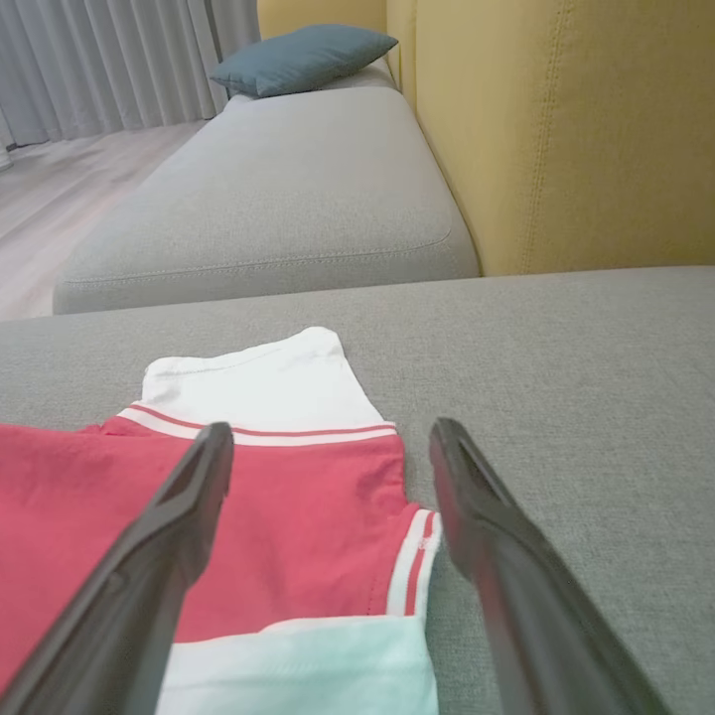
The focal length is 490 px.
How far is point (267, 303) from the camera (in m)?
0.42
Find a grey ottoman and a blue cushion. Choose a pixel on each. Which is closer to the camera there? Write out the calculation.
Grey ottoman: pixel (275, 208), depth ≈ 64.8 cm
Blue cushion: pixel (304, 55), depth ≈ 145.2 cm
Depths: 64.8 < 145.2
Closer to the camera: grey ottoman
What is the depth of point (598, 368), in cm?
29.1
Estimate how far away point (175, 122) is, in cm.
343.2
